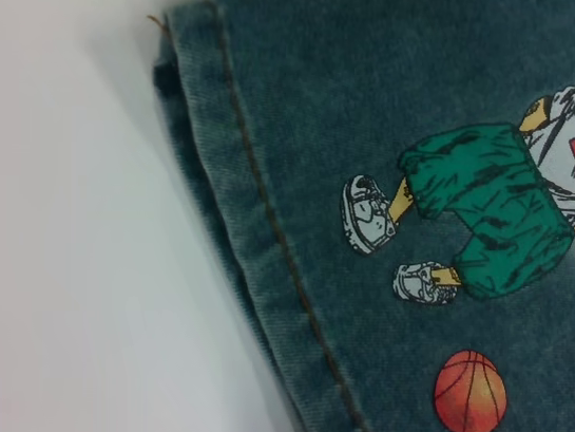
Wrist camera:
Question: Estimate the real-world distance between the stitched hem @ (268, 247) and pixel (421, 174).
[1] 2.4 cm
[2] 3.9 cm
[3] 6.4 cm
Answer: [3]

Question: Quick one: depth of pixel (76, 74)?
[1] 19.4 cm
[2] 30.9 cm
Answer: [1]

Question: In the actual world, pixel (246, 189) is how far from pixel (76, 74)?
[1] 0.8 cm
[2] 3.1 cm
[3] 1.6 cm
[4] 6.1 cm
Answer: [4]

Question: please estimate depth for the stitched hem @ (268, 247)
[1] 13.2 cm
[2] 20.6 cm
[3] 8.4 cm
Answer: [2]

Question: Tell me if pixel (421, 174) is nearer to the camera than 50 cm.
[1] Yes
[2] No
Answer: [1]

Question: How far from the camera would you say pixel (163, 273) is?
[1] 7.8 cm
[2] 12.3 cm
[3] 19.4 cm
[4] 30.6 cm
Answer: [3]

Question: how far between pixel (163, 273) and pixel (284, 55)
[1] 8.4 cm
[2] 5.4 cm
Answer: [1]

Question: Is pixel (55, 308) in front of pixel (284, 55), as seen from the camera?
[1] Yes
[2] No
Answer: [1]

